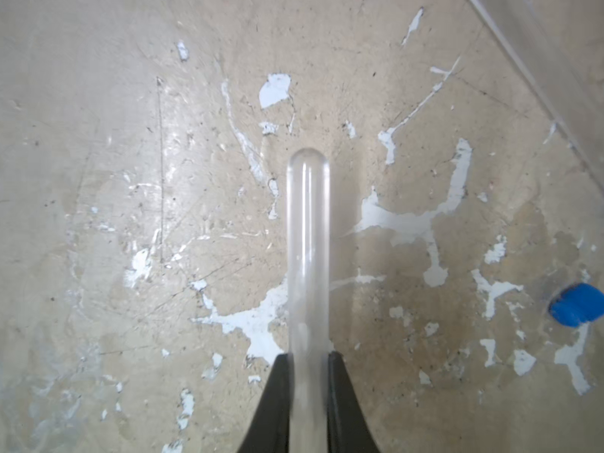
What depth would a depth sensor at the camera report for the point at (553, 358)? 14.4 cm.
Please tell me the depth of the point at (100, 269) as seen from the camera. 11.9 cm.
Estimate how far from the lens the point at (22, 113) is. 11.0 cm.
